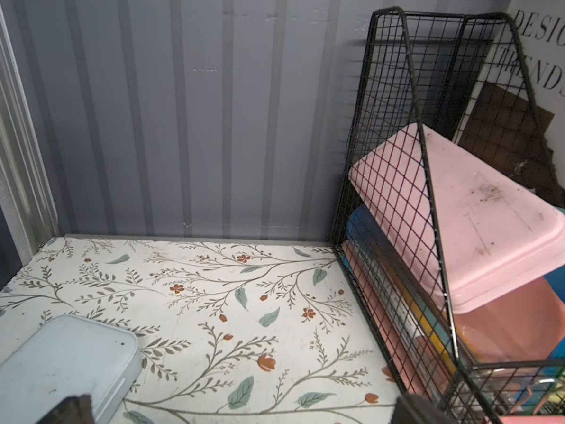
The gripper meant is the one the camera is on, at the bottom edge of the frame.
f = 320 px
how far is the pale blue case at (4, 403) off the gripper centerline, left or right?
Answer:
I'd say 15.5 centimetres left.
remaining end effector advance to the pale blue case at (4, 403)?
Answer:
About 7.8 centimetres along the axis.
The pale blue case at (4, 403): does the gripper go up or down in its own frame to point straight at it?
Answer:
Go down.
